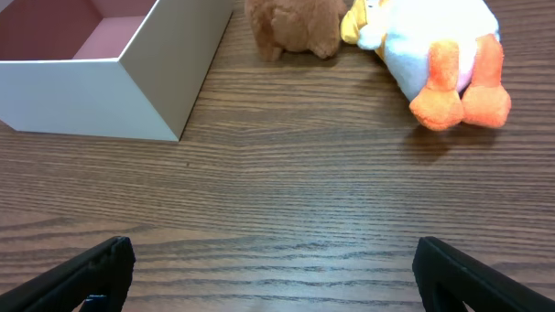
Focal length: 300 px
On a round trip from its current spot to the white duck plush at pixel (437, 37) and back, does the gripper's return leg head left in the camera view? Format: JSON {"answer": "yes"}
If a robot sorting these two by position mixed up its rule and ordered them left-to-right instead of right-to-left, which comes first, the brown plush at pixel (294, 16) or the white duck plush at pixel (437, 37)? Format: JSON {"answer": "the brown plush"}
